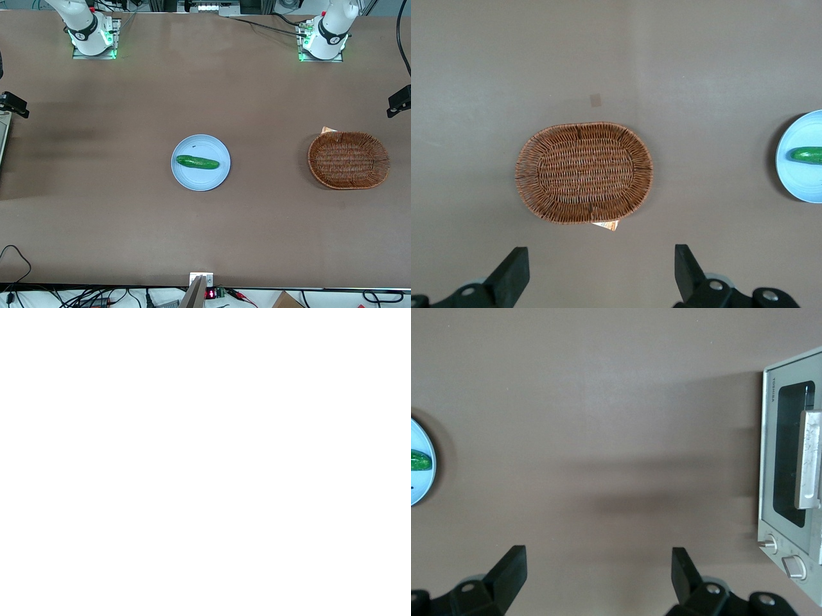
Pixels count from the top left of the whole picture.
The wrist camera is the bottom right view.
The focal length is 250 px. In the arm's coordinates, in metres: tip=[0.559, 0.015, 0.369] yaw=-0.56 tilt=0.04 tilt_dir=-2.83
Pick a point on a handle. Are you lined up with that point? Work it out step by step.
Handle: at (808, 459)
Going straight down, the gripper lands at: (619, 460)
Offset right in the image: about 0.257 m
Offset up in the image: about 0.025 m
Image right, in the arm's axes = (cos(yaw), sin(yaw)) = (cos(-0.56), sin(-0.56)) = (0.847, -0.531)
Image up, in the arm's axes = (-sin(yaw), cos(yaw)) = (0.531, 0.847)
Move = offset right * image right + offset up * image up = 0.257 * (0.847, -0.531) + 0.025 * (0.531, 0.847) = (0.231, -0.115) m
New position = tip + move = (0.559, 0.015) + (0.231, -0.115) = (0.790, -0.100) m
Distance to move = sqrt(0.231^2 + (-0.115)^2) = 0.258 m
Lined up (within 0.02 m)? 0.258 >= 0.02, so no
